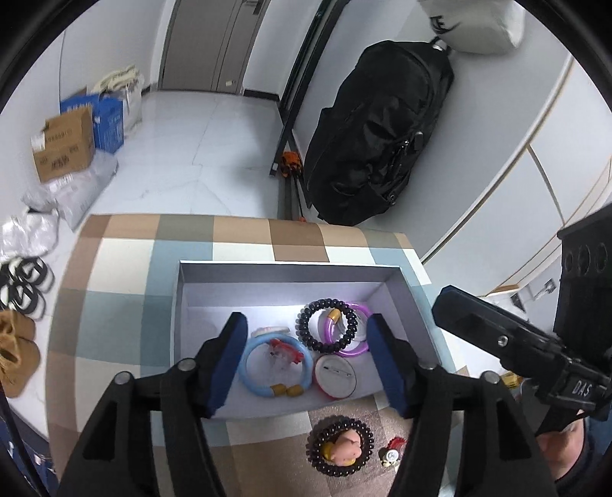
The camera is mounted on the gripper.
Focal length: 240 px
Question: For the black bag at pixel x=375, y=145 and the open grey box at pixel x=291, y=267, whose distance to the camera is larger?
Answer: The black bag, I'd say.

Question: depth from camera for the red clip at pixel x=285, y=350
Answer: 17.0 centimeters or so.

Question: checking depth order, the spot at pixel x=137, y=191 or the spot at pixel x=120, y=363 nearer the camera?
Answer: The spot at pixel x=120, y=363 is in front.

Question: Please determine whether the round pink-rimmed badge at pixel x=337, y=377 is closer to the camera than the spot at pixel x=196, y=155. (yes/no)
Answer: yes

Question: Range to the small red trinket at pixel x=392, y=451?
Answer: Approximately 13.8 centimeters.

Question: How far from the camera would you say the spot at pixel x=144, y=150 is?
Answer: Depth: 90.5 centimeters.

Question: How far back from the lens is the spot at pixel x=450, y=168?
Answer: Depth: 35.5 centimeters.

